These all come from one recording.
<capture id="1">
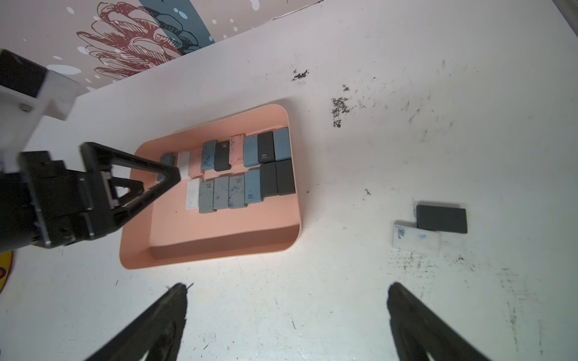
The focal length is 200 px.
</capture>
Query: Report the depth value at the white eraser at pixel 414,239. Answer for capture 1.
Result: Along the camera's viewing axis, the white eraser at pixel 414,239 is 8.8 inches out.
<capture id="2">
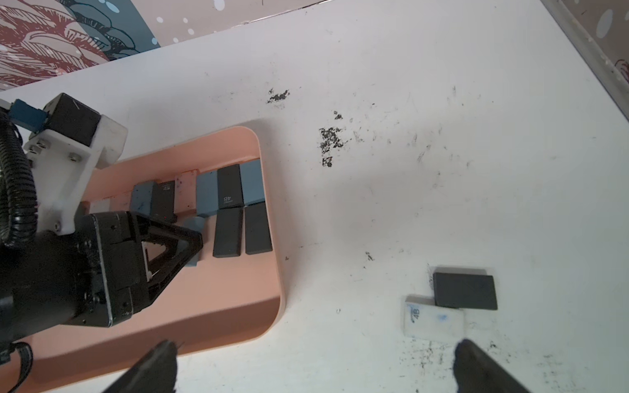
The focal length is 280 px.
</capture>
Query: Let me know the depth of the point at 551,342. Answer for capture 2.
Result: Seen from the camera, the point at 551,342 lies at a depth of 8.4 inches.
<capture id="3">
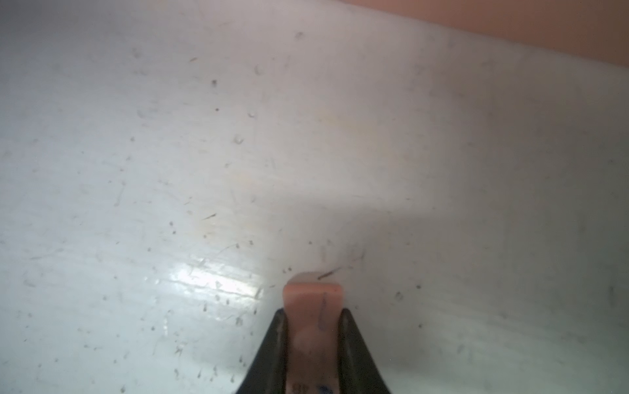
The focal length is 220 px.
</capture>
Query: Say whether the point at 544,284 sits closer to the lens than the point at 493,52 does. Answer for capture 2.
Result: Yes
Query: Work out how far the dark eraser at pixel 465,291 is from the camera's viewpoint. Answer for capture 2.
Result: The image puts the dark eraser at pixel 465,291 at a depth of 8.9 inches.
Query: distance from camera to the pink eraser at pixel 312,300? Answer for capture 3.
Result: The estimated depth of the pink eraser at pixel 312,300 from the camera is 3.5 inches.
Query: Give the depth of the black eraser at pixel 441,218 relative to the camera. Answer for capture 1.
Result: Looking through the camera, the black eraser at pixel 441,218 is about 8.7 inches away.
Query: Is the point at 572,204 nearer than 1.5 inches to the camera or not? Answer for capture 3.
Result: No
